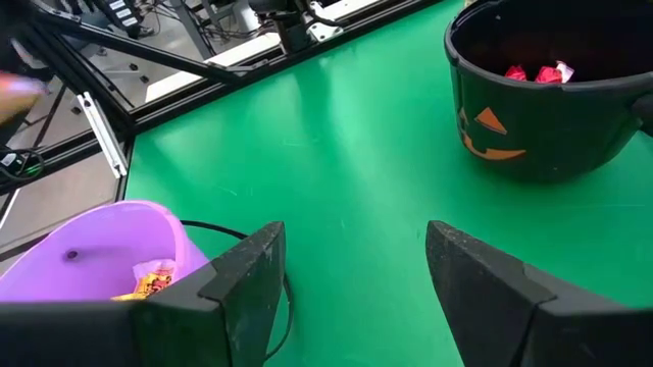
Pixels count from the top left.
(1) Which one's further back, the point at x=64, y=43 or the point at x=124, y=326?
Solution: point at x=64, y=43
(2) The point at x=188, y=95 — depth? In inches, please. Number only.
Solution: 25.3
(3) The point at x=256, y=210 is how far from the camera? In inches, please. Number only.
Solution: 16.4
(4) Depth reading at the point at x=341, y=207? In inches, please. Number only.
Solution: 15.1
